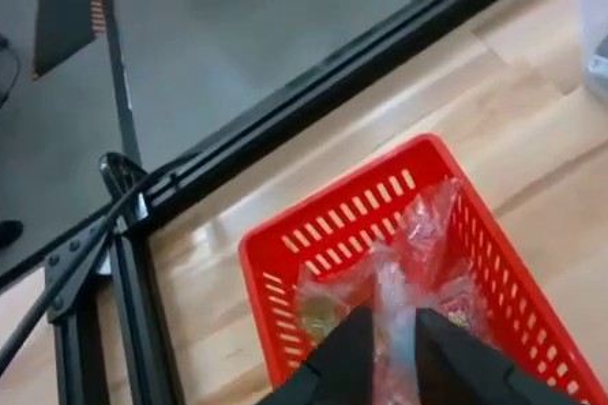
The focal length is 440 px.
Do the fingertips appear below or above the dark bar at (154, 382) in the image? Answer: Above.
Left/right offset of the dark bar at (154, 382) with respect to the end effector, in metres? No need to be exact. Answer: 0.13 metres left.
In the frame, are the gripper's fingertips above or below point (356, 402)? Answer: Above.
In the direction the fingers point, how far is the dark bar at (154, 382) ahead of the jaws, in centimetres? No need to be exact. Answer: 12 centimetres.
